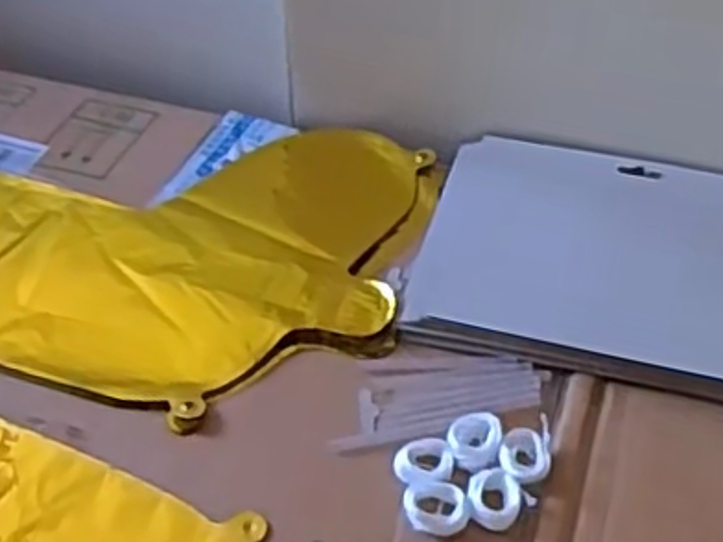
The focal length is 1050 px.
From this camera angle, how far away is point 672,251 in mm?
590

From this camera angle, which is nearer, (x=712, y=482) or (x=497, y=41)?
(x=712, y=482)

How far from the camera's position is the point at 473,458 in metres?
0.489

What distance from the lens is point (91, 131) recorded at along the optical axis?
685mm

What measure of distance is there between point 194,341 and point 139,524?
4.23 inches

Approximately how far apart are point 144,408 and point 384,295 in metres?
0.138

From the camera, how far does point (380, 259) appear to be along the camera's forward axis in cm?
59.7

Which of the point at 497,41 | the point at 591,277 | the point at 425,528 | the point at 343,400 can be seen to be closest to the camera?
the point at 425,528

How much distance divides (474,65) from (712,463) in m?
0.325

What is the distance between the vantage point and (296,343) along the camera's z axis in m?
0.541

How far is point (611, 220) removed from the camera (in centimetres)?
60.8

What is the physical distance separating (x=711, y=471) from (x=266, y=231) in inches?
10.65

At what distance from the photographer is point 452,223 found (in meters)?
0.608

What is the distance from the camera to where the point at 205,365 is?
53.1 cm

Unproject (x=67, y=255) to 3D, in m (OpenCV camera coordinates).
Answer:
(-0.166, -0.009, 0.590)

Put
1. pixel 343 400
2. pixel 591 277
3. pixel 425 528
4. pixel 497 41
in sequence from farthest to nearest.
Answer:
1. pixel 497 41
2. pixel 591 277
3. pixel 343 400
4. pixel 425 528

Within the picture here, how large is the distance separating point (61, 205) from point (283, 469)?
0.239 meters

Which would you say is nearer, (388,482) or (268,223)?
(388,482)

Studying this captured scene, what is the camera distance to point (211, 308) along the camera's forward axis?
1.838ft

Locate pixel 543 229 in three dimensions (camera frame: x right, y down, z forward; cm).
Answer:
(10.4, -2.4, 60.3)

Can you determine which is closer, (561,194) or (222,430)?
(222,430)

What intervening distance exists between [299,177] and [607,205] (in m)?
0.185

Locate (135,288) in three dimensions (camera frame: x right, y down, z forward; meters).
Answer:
(-0.123, 0.010, 0.571)
